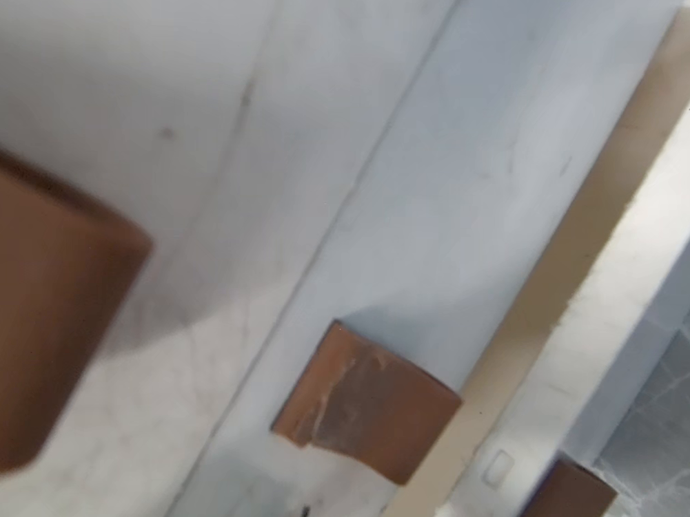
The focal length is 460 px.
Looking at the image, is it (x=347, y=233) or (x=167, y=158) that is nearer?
(x=167, y=158)

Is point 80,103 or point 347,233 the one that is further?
point 347,233

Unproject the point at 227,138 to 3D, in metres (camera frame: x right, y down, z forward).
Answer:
(-0.013, -0.012, 0.049)

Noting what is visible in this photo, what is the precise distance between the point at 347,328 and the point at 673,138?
0.267 feet

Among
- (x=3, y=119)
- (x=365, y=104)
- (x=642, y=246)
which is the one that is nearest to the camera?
(x=3, y=119)

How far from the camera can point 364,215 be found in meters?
0.068

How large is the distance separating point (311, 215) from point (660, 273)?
81mm

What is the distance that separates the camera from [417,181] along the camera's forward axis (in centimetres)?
7.2

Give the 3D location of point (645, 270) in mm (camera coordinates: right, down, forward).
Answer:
(62, 3, 106)

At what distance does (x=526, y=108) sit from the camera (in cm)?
8.3

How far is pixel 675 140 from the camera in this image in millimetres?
106

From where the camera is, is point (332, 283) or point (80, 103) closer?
point (80, 103)

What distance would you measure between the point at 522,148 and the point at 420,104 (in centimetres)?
3.1

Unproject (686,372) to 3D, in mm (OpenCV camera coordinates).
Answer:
(111, 36, 166)

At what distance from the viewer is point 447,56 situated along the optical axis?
0.213ft

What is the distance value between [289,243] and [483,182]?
1.55 inches

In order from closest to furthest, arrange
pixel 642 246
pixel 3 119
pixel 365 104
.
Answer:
1. pixel 3 119
2. pixel 365 104
3. pixel 642 246

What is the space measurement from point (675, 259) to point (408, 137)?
71 millimetres

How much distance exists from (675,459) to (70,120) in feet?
0.625

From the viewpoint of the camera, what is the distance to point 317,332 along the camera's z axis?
0.073 meters

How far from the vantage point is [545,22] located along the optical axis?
3.00 inches

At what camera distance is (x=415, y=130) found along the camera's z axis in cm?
6.7

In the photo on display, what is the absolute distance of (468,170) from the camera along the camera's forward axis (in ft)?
0.260
